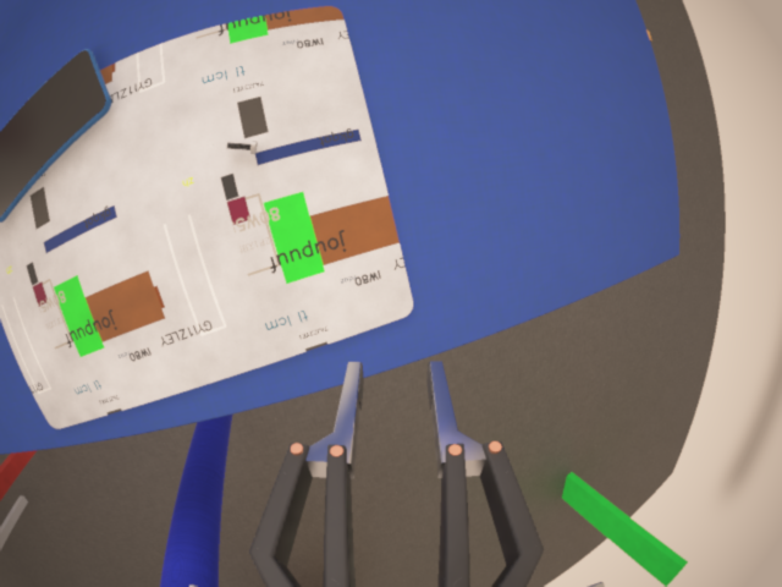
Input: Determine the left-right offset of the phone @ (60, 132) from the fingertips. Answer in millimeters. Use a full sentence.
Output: Taken left-right from the claw, the phone @ (60, 132) is located 250 mm to the left.
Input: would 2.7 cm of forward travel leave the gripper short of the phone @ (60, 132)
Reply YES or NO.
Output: YES
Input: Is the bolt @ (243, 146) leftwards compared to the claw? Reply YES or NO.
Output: YES
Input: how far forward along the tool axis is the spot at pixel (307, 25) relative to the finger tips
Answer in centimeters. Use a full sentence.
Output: Along the gripper's pointing direction, the spot at pixel (307, 25) lies ahead of the fingertips by 15.9 cm.
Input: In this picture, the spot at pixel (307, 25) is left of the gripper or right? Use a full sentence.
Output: The spot at pixel (307, 25) lies to the gripper's left.
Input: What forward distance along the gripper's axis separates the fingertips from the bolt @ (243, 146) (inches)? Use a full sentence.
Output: The approach depth from the fingertips to the bolt @ (243, 146) is about 4.2 in.
